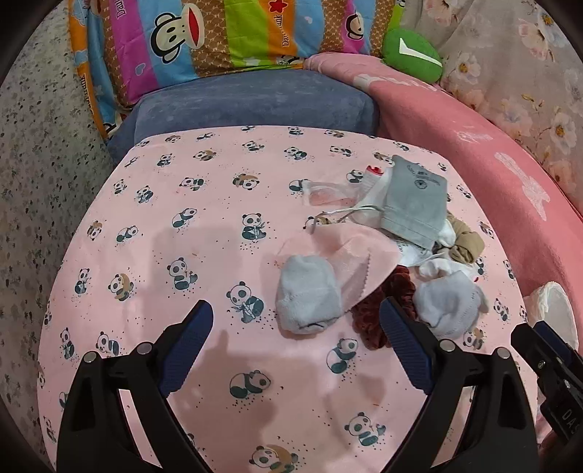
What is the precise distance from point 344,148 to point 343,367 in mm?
314

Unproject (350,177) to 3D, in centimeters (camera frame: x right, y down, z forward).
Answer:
(7.4, -8.5, 29.6)

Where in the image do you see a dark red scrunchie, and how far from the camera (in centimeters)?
[368,318], 16.4 centimeters

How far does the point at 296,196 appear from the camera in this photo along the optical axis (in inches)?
10.42

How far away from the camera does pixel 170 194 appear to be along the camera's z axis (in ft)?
0.845

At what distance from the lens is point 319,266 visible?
156mm

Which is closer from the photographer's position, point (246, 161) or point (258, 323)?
point (258, 323)

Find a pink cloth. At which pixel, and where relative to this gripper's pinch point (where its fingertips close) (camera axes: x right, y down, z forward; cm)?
(349,254), offset (4.6, -2.1, 6.0)

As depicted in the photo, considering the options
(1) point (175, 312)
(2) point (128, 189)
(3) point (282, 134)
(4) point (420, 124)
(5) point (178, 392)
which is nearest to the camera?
(5) point (178, 392)

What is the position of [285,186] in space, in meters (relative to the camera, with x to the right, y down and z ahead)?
(-0.014, -0.064, 0.274)

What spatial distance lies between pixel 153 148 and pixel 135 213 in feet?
0.561

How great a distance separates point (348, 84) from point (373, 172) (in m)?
0.644

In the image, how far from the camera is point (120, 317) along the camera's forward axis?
159mm

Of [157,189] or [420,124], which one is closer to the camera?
[157,189]

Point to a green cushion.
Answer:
(411,54)

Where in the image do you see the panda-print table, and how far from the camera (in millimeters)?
(204,203), 250 millimeters

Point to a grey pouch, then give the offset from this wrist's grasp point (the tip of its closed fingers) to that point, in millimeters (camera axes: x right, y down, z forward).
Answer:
[415,203], offset (121, -70, 73)

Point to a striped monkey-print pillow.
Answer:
[218, 32]

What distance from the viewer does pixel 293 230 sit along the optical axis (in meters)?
0.234

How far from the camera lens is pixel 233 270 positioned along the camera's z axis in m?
0.202

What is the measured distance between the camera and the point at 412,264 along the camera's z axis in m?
0.198

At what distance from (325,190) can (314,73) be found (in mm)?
732

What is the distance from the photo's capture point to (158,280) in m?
0.188
